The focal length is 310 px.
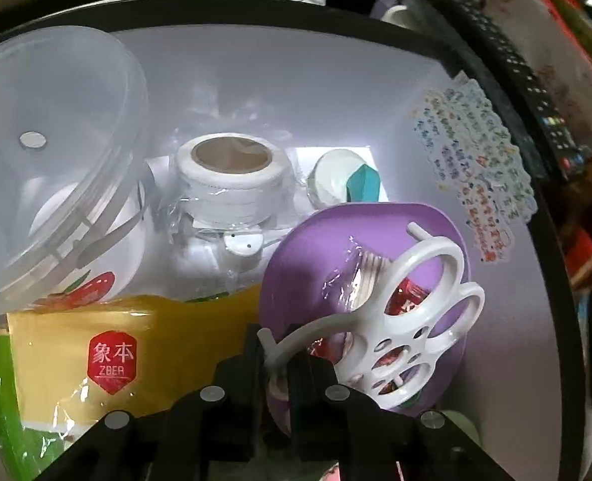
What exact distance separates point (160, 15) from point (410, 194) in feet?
0.649

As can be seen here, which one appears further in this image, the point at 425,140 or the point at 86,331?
the point at 425,140

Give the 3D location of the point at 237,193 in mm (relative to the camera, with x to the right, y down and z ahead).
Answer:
(-29, -24, 154)

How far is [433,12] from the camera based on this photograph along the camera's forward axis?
18.2cm

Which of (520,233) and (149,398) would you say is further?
(520,233)

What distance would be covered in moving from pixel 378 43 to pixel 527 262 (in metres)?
0.146

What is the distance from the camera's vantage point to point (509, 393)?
0.143 metres

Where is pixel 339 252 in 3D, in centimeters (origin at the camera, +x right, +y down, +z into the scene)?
(2.0, 0.5, 14.5)

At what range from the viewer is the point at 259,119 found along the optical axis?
18.7cm

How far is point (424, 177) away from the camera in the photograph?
20.6cm

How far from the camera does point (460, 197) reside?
17.8cm

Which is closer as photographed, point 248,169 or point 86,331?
point 86,331

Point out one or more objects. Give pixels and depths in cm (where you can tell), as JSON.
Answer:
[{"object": "clear tub", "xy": [14, 167]}, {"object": "tape roll", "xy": [233, 169], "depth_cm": 15.4}, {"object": "purple dish", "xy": [376, 242], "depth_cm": 15.1}, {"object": "black-rimmed white container", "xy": [300, 76], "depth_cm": 16.2}, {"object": "yellow packet", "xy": [135, 347], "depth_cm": 11.7}]

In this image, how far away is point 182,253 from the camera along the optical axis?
0.511ft

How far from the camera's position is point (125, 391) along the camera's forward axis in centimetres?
10.8

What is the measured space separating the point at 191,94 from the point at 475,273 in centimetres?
19.8

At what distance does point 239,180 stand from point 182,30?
0.081 meters

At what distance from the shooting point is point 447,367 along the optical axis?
17.1 cm
